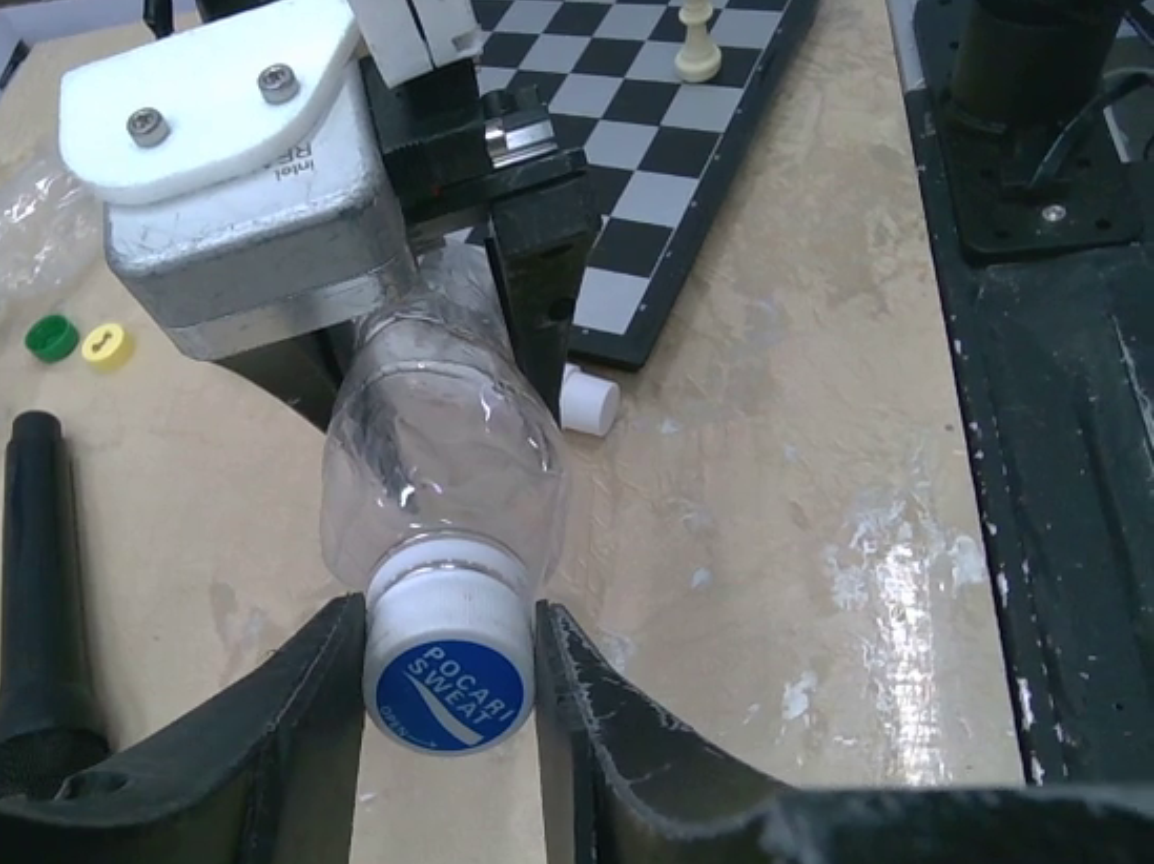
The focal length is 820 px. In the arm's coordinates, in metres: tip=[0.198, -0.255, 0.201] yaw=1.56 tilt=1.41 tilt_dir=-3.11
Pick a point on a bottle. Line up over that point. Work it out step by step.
Bottle: at (442, 457)
Going straight down, the gripper lands at: (449, 625)
Offset right in the picture ≈ 0.000 m
Offset up in the picture ≈ 0.034 m
Picture right, in the arm's axes = (cos(yaw), sin(yaw)) = (cos(1.56), sin(1.56)) = (0.011, 1.000)
Picture up, in the arm's axes = (-sin(yaw), cos(yaw)) = (-1.000, 0.011)
Move = offset right × picture right + offset up × picture up = 0.000 × (0.011, 1.000) + 0.034 × (-1.000, 0.011) = (-0.034, 0.000) m
Goal = tip + move = (0.198, -0.255) + (-0.034, 0.000) = (0.164, -0.255) m
Distance to move = √((-0.034)² + 0.000²) = 0.034 m
Already lined up (within 0.02 m)? 0.034 ≥ 0.02, so no
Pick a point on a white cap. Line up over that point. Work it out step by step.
White cap: at (450, 629)
Going straight down, the gripper lands at: (449, 625)
Offset right in the picture ≈ 0.005 m
Offset up in the picture ≈ -0.007 m
Picture right, in the arm's axes = (cos(yaw), sin(yaw)) = (cos(1.56), sin(1.56)) = (0.011, 1.000)
Picture up, in the arm's axes = (-sin(yaw), cos(yaw)) = (-1.000, 0.011)
Move = offset right × picture right + offset up × picture up = 0.005 × (0.011, 1.000) + (-0.007) × (-1.000, 0.011) = (0.007, 0.005) m
Goal = tip + move = (0.198, -0.255) + (0.007, 0.005) = (0.205, -0.250) m
Distance to move = √(0.007² + 0.005²) = 0.009 m
Already lined up (within 0.02 m)? 0.009 < 0.02, so yes
